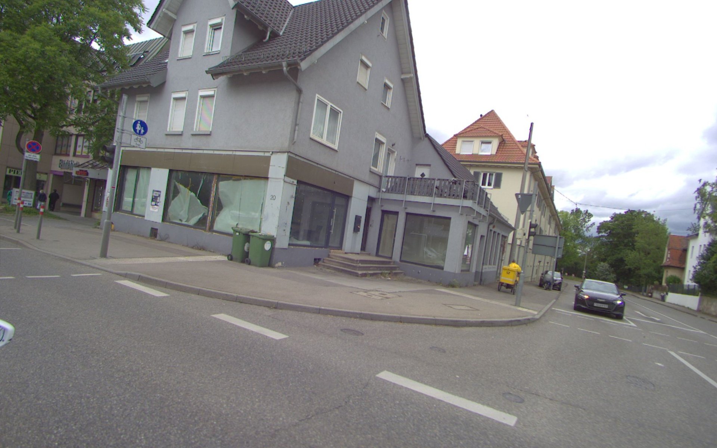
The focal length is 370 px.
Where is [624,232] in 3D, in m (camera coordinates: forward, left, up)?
(77.83, -55.73, 0.44)

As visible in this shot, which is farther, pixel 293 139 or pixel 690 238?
pixel 690 238

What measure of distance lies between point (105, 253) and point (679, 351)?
47.2 feet

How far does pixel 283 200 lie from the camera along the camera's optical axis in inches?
468

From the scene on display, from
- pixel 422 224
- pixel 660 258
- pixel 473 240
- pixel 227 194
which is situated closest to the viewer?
pixel 227 194

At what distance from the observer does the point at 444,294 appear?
11505 mm

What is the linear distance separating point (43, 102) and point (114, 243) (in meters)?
11.5

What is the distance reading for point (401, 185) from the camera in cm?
1665

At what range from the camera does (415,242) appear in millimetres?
19444

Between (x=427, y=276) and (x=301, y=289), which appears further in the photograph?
(x=427, y=276)

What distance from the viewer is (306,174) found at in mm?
12649

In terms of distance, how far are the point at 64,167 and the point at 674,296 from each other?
66.5 m

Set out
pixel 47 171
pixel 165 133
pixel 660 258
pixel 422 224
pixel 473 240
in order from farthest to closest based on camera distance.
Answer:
pixel 660 258 → pixel 47 171 → pixel 422 224 → pixel 473 240 → pixel 165 133

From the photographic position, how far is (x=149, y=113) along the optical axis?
1612cm

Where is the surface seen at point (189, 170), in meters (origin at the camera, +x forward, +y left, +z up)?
(14.36, 6.63, 2.41)

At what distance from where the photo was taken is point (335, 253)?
14.4m

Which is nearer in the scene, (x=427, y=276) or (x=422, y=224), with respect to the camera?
(x=427, y=276)

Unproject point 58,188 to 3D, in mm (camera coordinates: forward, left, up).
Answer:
(31579, 25888, 3749)

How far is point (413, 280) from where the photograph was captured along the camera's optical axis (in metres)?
14.6

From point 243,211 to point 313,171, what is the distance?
2.85 meters

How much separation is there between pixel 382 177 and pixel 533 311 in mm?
8586

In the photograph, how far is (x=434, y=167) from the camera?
19.2 metres

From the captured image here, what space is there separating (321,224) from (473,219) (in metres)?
6.77
